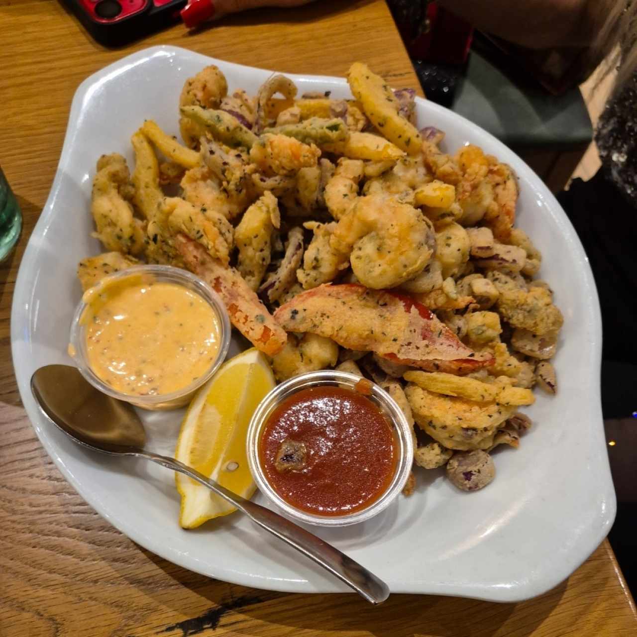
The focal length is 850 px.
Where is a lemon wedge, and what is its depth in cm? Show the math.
Pixel: (220, 436)
Edge pixels: (192, 527), (247, 350)
Size in the image = √((247 − 192)² + (527 − 350)²) = 185 px
Actual size ≈ 7.5 cm
Depth = focal length × actual size ÷ size in the image = 850 × 7.5 ÷ 185 = 34.5 cm
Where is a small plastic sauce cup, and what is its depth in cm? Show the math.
Pixel: (158, 277)
Edge pixels: (86, 379), (219, 298)
Size in the image = √((219 − 86)² + (379 − 298)²) = 156 px
Actual size ≈ 6.6 cm
Depth = focal length × actual size ÷ size in the image = 850 × 6.6 ÷ 156 = 36.0 cm
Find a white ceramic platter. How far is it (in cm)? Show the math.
Pixel: (408, 532)
Edge pixels: (43, 216), (595, 546)
Size in the image = √((595 − 43)² + (546 − 216)²) = 643 px
Actual size ≈ 25.9 cm
Depth = focal length × actual size ÷ size in the image = 850 × 25.9 ÷ 643 = 34.2 cm
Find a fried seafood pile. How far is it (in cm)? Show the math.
Pixel: (346, 250)
Edge pixels: (143, 124), (556, 384)
Size in the image = √((556 − 143)² + (384 − 124)²) = 488 px
Actual size ≈ 21.0 cm
Depth = focal length × actual size ÷ size in the image = 850 × 21.0 ÷ 488 = 36.6 cm
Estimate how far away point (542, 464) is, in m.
0.342
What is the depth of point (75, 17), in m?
0.480
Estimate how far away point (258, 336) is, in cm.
35.3
